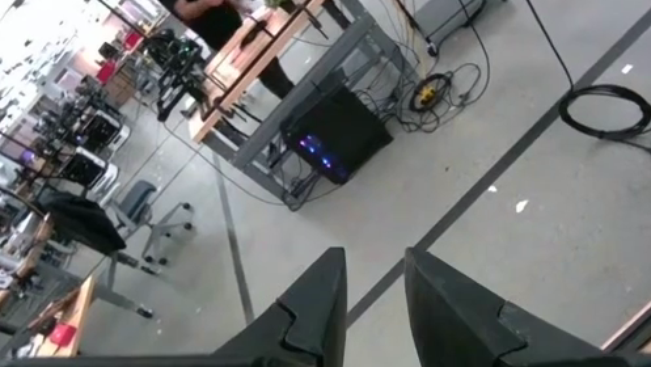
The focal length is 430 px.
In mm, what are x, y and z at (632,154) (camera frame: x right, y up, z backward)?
(1122, 108, -1518)

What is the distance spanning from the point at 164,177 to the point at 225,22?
2696 millimetres

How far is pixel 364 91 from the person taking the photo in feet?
8.765

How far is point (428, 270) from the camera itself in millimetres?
88

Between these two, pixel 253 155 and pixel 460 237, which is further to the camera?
pixel 253 155

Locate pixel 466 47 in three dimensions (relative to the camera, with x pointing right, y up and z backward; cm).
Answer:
(86.2, 82.6, -256.8)

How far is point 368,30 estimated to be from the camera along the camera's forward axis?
250.0 centimetres

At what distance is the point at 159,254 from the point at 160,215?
63.7 centimetres

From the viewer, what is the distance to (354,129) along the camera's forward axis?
2.503 metres

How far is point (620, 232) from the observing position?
1.395 metres

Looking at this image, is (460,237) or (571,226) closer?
(571,226)

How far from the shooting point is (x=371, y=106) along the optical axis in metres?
2.678

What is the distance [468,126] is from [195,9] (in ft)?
5.961

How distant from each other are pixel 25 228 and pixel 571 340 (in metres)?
4.134

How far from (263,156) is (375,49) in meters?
1.011

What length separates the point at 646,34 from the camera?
177.1cm

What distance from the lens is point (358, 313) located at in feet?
6.486

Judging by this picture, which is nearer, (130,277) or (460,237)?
(460,237)

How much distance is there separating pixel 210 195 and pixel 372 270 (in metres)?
2.343

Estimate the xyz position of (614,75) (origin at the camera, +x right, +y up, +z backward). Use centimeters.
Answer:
(122.6, 45.8, -176.0)

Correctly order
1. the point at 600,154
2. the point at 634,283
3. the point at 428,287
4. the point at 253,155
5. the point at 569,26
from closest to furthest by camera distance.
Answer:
1. the point at 428,287
2. the point at 634,283
3. the point at 600,154
4. the point at 569,26
5. the point at 253,155

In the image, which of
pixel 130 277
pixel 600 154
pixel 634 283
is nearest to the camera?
pixel 634 283

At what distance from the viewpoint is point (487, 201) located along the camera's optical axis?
1839 millimetres
